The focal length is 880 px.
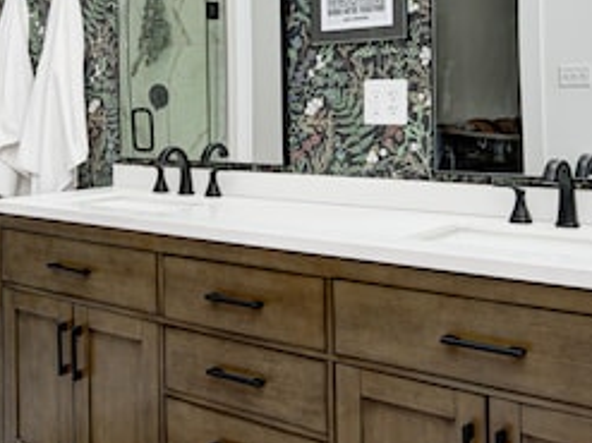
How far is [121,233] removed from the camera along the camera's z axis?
2314 millimetres

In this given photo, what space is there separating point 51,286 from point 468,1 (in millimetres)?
1376

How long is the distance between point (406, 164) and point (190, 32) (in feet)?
2.86

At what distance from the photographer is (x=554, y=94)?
2.26 metres

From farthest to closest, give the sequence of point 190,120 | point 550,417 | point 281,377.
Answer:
point 190,120 → point 281,377 → point 550,417

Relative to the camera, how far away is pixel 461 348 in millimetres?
1831

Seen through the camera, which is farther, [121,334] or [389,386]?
[121,334]

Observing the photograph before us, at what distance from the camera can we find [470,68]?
235 cm

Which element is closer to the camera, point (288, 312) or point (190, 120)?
point (288, 312)

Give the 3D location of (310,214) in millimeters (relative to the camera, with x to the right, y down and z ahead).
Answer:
(32, -23, 2434)

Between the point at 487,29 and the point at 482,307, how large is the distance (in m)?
0.83

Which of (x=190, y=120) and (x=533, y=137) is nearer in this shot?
(x=533, y=137)

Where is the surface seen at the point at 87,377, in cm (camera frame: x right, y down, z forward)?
(-58, 43, 245)

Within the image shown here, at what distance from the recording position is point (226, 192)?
284 cm

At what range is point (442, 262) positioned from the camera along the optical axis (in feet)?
5.99

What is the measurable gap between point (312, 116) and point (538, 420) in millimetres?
1157

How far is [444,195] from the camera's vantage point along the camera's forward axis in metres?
2.43

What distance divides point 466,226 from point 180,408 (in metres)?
0.83

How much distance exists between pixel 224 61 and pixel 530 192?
1.02m

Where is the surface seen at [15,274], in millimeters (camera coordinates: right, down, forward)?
(-848, 168, 2611)

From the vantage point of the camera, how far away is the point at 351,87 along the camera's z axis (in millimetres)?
2556

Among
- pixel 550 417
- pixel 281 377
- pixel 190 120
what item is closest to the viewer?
pixel 550 417

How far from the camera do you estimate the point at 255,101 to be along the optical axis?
273 centimetres
